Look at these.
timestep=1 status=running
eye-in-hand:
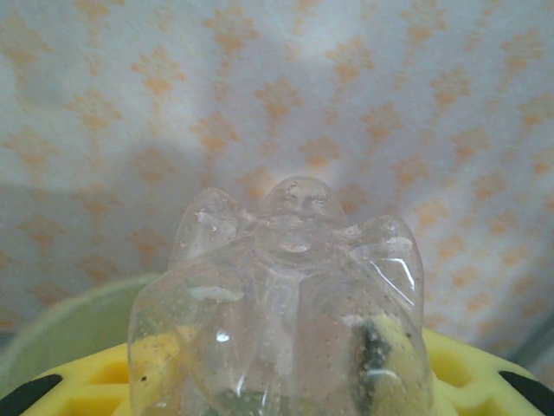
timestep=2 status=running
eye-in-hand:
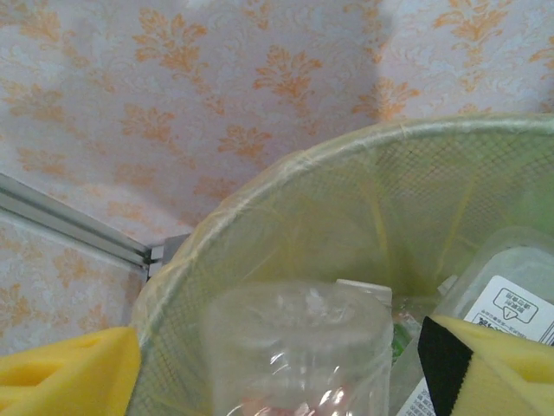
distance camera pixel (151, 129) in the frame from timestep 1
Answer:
41.9cm.
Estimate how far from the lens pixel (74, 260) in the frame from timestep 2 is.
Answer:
48.0cm.
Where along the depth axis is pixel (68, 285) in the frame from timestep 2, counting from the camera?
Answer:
46.4cm.
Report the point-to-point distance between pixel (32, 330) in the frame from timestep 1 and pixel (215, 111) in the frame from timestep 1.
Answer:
29.1cm.
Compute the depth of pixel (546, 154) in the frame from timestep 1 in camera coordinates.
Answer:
51.2cm.
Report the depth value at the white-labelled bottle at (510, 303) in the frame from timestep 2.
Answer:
13.9cm.
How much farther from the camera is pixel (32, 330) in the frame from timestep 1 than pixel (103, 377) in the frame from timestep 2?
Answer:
20.8cm.
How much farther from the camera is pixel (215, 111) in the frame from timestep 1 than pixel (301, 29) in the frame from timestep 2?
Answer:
17.4cm.
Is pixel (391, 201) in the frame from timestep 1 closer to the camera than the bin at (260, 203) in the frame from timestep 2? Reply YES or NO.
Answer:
NO.
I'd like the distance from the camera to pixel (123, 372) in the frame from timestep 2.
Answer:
8.7cm.
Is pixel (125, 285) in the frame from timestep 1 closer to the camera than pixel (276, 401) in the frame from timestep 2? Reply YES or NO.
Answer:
NO.
